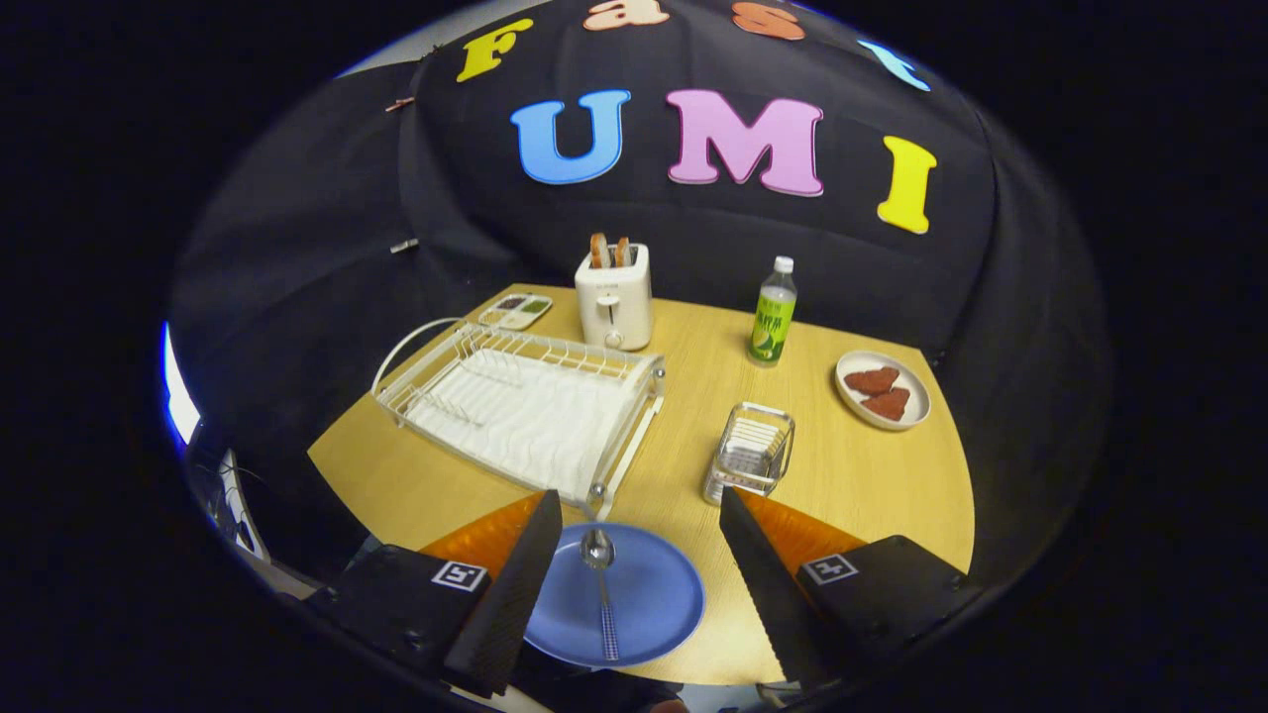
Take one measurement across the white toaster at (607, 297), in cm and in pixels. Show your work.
Real size ≈ 11.9 cm
Edge pixels: (577, 299), (651, 296)
Size in pixels = √((651 - 577)² + (299 - 296)²) = 74 px
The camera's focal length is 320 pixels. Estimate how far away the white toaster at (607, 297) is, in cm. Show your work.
Depth = focal length × real size / size in pixels = 320 × 11.9 / 74 = 51.5 cm
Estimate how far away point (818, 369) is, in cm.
51.3
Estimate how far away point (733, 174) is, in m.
0.554
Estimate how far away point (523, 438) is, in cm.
40.0
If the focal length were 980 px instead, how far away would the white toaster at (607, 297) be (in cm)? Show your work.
Depth = focal length × real size / size in pixels = 980 × 11.9 / 74 = 157.6 cm
